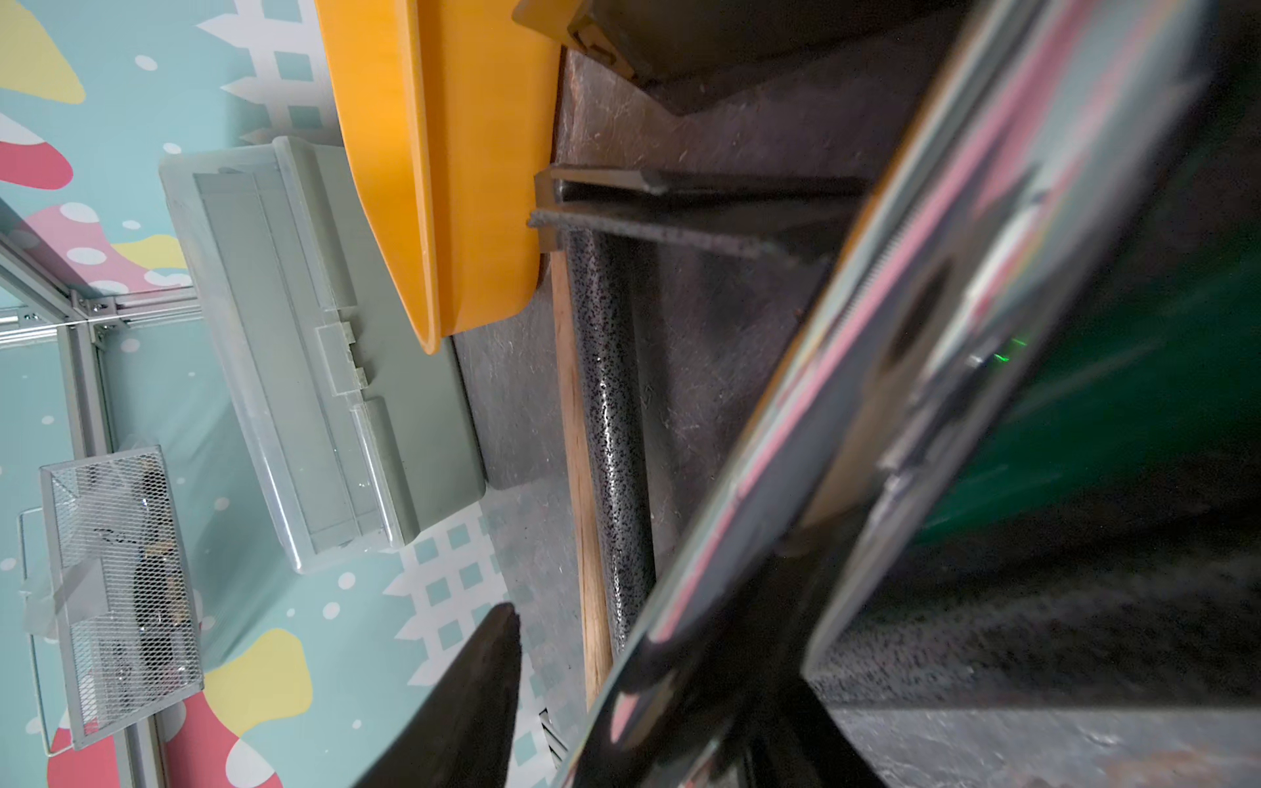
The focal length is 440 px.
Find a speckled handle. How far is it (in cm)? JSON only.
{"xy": [597, 253], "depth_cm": 15.5}
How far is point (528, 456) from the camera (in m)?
0.397
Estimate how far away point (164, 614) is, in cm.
45.0
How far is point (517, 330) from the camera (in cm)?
34.2
